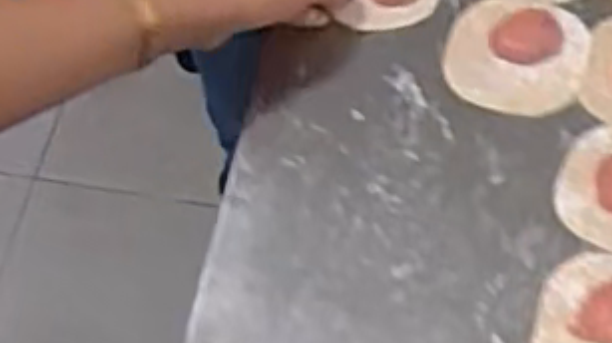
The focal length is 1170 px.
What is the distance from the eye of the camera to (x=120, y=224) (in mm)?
1530

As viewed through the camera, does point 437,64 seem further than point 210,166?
No

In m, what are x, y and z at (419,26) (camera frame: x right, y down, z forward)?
(0.067, -0.086, 0.686)

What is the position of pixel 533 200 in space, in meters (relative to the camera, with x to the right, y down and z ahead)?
(0.123, 0.016, 0.628)

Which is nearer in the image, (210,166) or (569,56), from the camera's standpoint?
(569,56)

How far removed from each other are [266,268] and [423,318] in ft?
0.286

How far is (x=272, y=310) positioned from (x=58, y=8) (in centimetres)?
19.0

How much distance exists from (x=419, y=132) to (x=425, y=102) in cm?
1.9

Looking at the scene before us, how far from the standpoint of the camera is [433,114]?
659mm

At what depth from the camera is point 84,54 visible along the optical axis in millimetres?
541

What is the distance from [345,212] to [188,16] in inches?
5.39

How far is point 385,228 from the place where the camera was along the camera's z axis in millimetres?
626

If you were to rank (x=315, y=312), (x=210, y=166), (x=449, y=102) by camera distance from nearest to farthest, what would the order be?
(x=315, y=312) → (x=449, y=102) → (x=210, y=166)

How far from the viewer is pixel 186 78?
5.199 ft

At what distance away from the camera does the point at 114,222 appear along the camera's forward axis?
153.0cm

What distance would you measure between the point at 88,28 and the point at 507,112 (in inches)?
9.80

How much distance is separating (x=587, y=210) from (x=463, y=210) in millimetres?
65

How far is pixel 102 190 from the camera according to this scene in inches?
60.73

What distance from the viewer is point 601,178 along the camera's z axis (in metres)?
0.626

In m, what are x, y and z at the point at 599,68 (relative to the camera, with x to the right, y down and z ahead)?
(0.168, -0.059, 0.663)

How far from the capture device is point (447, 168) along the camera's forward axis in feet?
2.109

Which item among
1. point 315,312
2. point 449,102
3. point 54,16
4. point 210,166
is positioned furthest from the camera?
point 210,166

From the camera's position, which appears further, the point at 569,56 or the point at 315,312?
the point at 569,56
